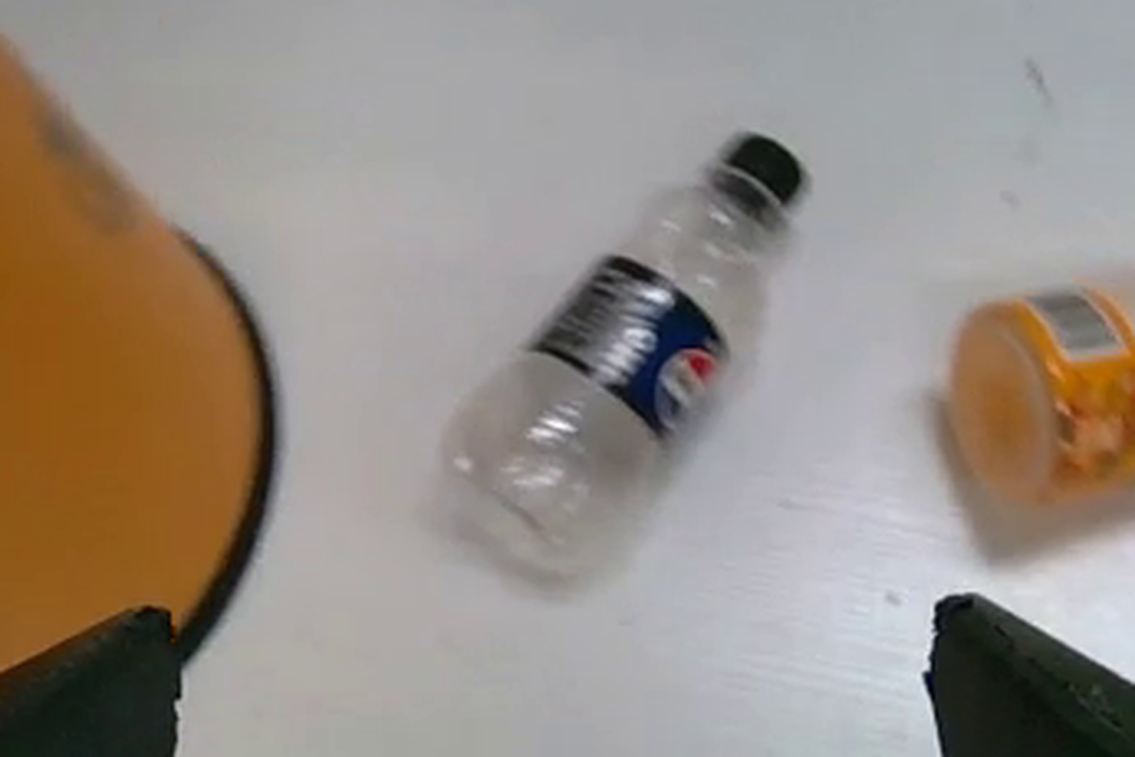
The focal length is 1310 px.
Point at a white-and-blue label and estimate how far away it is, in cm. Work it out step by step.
Pixel: (626, 324)
Edges: (574, 297), (707, 388)
Apparent span = √((707 − 574)² + (388 − 297)²) = 161 px
True span ≈ 5.1 cm
Distance = focal length × true span ÷ apparent span = 1310 × 5.1 ÷ 161 = 41.5 cm
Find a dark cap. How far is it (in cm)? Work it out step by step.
Pixel: (764, 159)
Edges: (731, 145), (804, 189)
Apparent span = √((804 − 731)² + (189 − 145)²) = 85 px
True span ≈ 2.9 cm
Distance = focal length × true span ÷ apparent span = 1310 × 2.9 ÷ 85 = 44.7 cm
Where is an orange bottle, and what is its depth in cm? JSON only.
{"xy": [1093, 386], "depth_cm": 36.1}
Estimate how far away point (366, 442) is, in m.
0.461
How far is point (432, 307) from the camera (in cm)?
47.6
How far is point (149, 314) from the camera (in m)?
0.383
